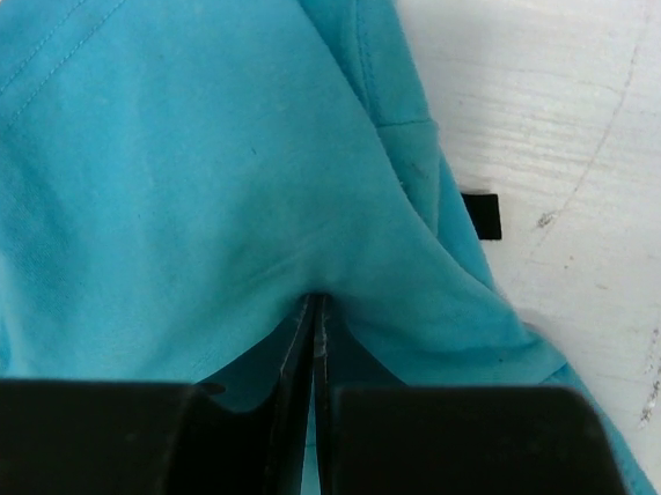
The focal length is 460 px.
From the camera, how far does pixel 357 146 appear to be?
5.21 inches

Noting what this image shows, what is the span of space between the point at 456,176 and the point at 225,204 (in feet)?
0.232

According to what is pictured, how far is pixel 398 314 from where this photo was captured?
142 mm

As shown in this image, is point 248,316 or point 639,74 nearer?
point 639,74

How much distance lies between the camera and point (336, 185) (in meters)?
0.135

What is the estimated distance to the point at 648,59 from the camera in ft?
0.388

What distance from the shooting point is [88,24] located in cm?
13.3

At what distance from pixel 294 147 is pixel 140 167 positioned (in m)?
0.049

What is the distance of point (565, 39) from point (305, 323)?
0.102 m

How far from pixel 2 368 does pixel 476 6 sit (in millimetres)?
200

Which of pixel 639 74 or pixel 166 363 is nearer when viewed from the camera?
pixel 639 74

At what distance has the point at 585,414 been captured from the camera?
3.4 centimetres

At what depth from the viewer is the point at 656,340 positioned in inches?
5.37

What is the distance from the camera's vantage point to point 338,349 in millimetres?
98

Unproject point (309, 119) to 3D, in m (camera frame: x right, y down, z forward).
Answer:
(-0.006, -0.037, 0.132)

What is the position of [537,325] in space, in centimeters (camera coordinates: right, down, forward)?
(6.5, 2.5, 14.1)

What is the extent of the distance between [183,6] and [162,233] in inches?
2.64

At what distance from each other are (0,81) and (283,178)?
91mm

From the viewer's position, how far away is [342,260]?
141 mm

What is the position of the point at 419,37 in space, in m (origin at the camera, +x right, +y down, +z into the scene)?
(0.025, -0.058, 0.126)

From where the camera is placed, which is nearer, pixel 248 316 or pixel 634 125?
pixel 634 125
